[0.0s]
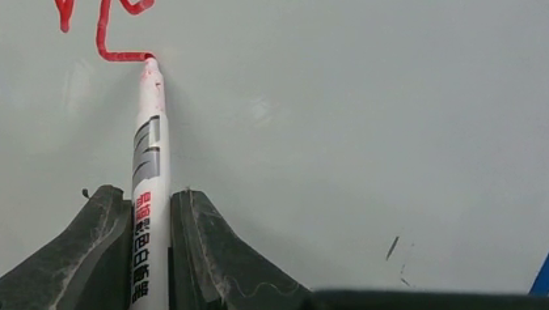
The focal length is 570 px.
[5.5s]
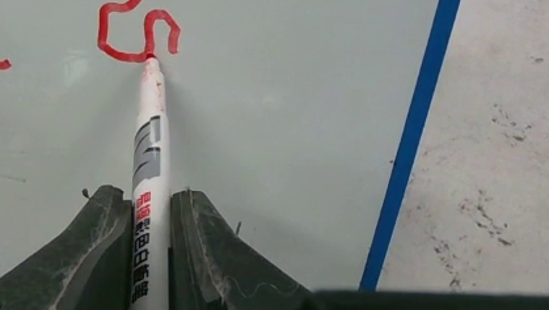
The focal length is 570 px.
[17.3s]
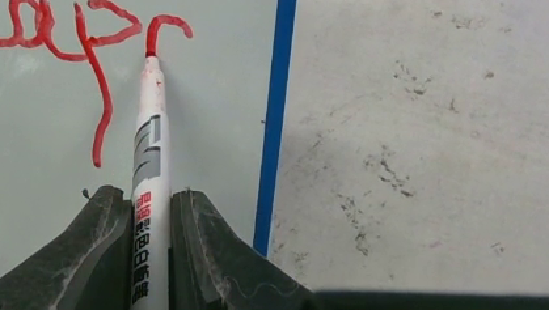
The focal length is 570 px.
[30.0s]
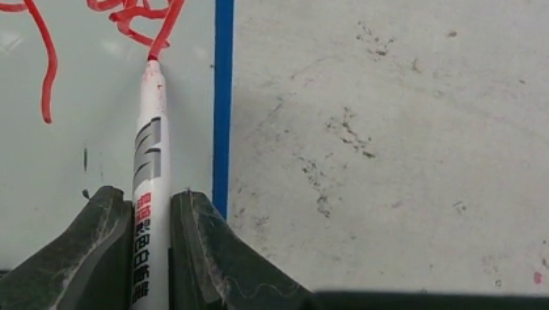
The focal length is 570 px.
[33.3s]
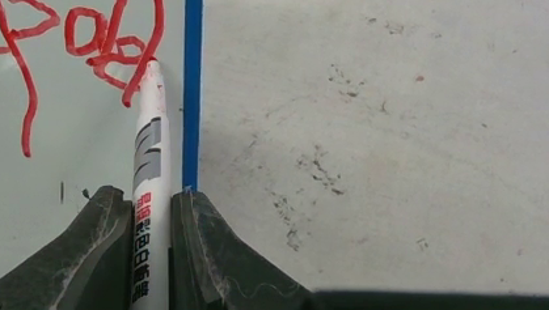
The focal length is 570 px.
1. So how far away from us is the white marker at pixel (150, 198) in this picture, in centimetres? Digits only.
13.4
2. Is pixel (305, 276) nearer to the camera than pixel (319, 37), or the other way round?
pixel (305, 276)
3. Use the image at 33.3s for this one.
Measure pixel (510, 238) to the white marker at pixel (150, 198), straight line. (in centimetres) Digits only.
23.5
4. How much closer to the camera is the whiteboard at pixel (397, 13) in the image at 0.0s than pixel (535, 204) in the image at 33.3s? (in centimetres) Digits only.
14.4
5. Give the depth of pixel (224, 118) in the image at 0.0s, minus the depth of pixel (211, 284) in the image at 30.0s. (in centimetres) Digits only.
11.6
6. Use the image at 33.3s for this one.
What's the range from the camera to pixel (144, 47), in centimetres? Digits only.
19.7
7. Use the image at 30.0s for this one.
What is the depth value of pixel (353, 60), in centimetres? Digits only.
31.8
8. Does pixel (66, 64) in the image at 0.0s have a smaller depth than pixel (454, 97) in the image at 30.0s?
Yes.
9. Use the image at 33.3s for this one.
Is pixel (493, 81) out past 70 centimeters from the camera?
No.
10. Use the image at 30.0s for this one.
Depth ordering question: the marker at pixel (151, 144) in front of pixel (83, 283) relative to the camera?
No.
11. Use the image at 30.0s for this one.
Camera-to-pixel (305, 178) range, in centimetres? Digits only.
29.4
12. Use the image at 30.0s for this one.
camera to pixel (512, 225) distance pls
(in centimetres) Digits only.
29.7
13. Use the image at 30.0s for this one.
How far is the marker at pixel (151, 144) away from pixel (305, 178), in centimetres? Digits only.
15.0
